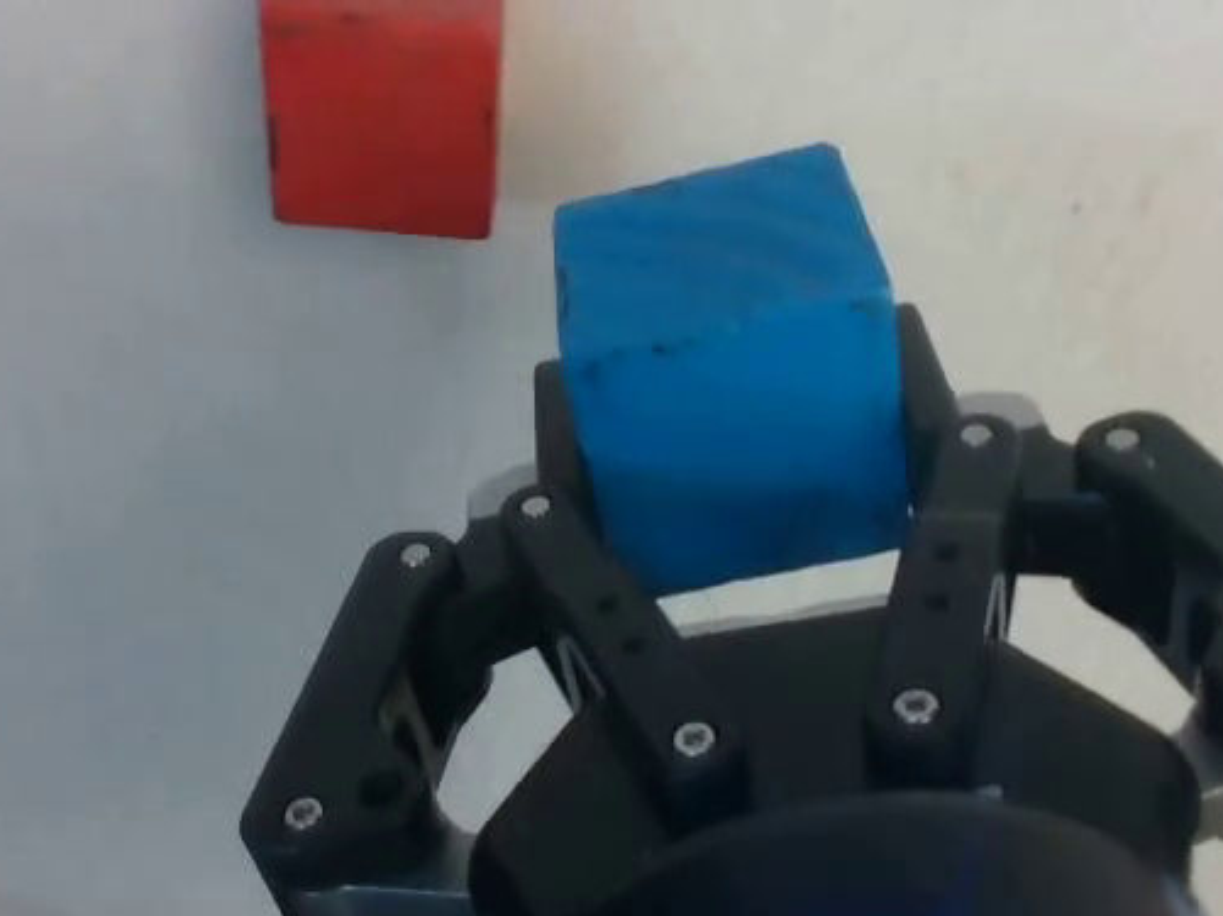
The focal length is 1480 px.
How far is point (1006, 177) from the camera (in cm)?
38.1
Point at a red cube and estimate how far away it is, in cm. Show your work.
Location: (382, 113)
Endpoints: (267, 119), (499, 119)
Apparent span = 499 − 267 = 232 px
Physical span ≈ 5.0 cm
Distance = focal length × physical span / apparent span = 1480 × 5.0 / 232 = 31.9 cm
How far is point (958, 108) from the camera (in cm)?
36.9
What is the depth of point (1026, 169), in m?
0.38
